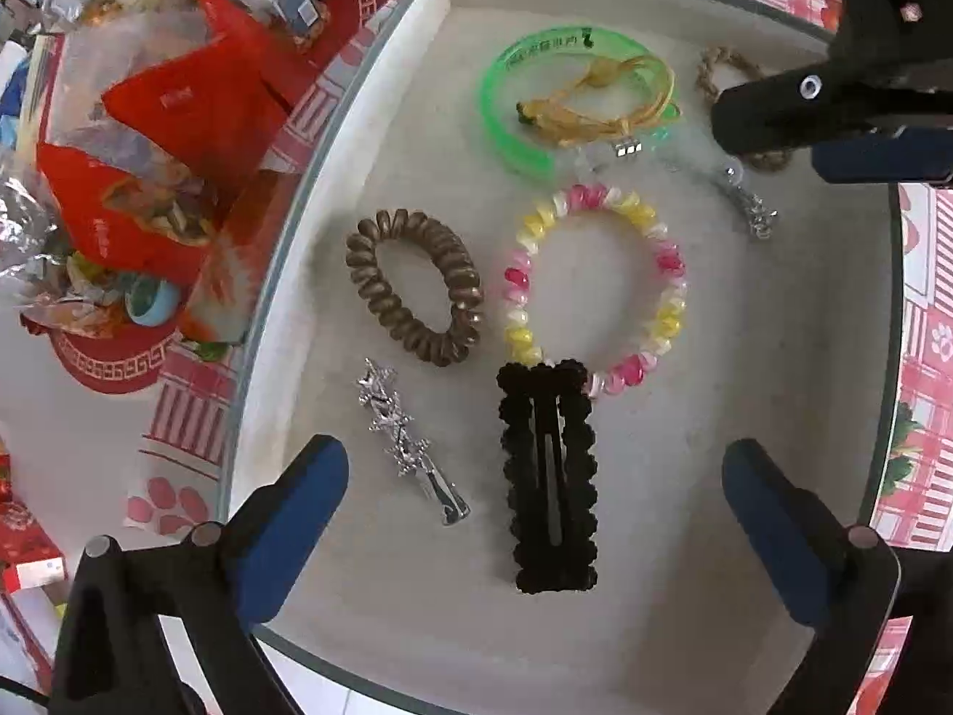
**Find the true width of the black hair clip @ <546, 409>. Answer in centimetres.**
About 2.7 centimetres.

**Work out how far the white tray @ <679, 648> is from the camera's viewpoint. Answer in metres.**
About 0.127 metres.

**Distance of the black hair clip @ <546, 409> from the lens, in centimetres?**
About 13.5 centimetres.

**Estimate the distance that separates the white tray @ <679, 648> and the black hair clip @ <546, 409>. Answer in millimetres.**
About 110 millimetres.

